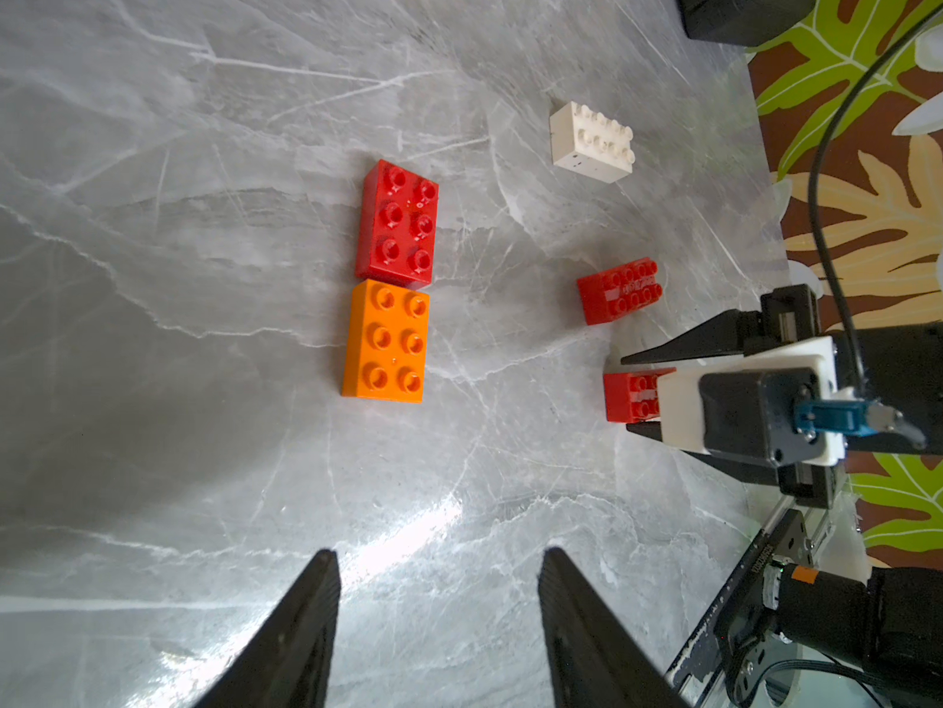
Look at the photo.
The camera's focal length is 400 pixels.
<question>Considering only the orange brick seen at <388, 334> and the white brick seen at <592, 150>, is the white brick seen at <592, 150> in the background or the foreground?</question>
<answer>The background</answer>
<question>With a horizontal ruler's zero at the left edge of the photo, which has the smaller reading, the white brick seen at <592, 150> or the orange brick seen at <388, 334>?</question>
<answer>The orange brick</answer>
<question>Judging by the camera image, is 'the gripper is not to the right of the white brick seen at <592, 150>' true or false?</question>
<answer>True</answer>
<question>Would the white brick seen at <592, 150> need a longer hook than the orange brick seen at <388, 334> to pull it in to the camera?</question>
<answer>Yes</answer>
